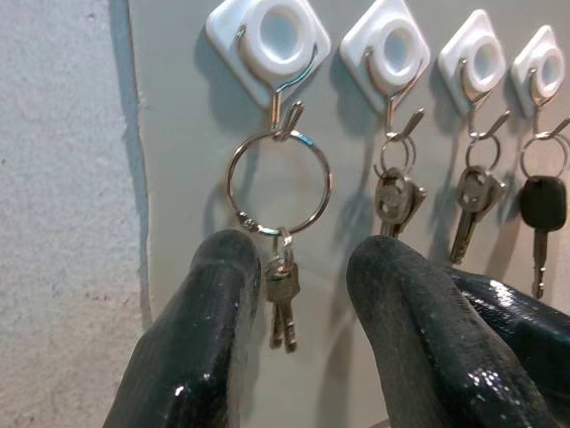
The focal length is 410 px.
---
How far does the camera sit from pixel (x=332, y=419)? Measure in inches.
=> 8.7
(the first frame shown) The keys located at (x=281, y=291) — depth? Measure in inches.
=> 6.5
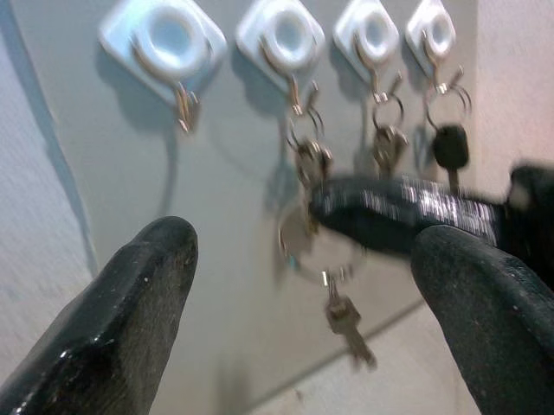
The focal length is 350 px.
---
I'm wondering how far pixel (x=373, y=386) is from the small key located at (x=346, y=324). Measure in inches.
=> 2.9
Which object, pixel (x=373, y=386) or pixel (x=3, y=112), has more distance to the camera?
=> pixel (x=373, y=386)
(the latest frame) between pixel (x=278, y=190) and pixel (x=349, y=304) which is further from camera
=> pixel (x=349, y=304)
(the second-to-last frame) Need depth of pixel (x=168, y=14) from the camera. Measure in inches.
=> 5.6
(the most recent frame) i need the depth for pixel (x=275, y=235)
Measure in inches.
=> 8.0
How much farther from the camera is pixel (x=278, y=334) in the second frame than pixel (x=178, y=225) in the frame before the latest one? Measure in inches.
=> 2.2
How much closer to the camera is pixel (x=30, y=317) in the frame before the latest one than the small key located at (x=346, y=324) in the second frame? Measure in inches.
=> 4.1
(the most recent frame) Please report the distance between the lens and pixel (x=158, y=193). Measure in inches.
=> 6.5
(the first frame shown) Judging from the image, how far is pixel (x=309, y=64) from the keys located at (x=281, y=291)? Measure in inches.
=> 3.6
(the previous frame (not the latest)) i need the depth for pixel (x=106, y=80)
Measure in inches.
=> 5.5
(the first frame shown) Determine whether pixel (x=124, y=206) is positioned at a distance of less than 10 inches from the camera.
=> yes
